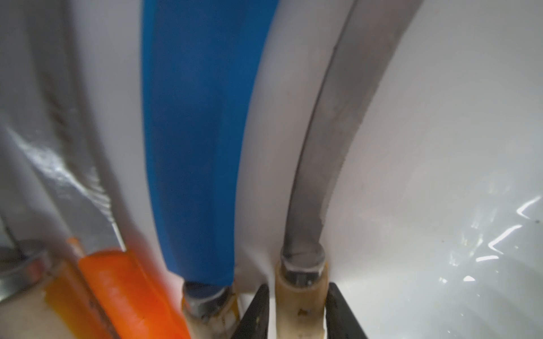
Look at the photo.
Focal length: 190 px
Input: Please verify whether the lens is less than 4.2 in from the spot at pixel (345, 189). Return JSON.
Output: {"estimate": true}
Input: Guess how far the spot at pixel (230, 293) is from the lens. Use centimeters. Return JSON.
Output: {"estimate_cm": 7.8}
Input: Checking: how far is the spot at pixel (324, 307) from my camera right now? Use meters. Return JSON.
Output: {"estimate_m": 0.079}
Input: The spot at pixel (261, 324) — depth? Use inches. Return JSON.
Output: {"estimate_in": 3.3}
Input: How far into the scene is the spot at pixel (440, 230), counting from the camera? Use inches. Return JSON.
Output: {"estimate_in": 3.8}
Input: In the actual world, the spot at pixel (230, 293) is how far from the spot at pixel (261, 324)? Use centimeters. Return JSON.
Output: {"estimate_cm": 2.0}
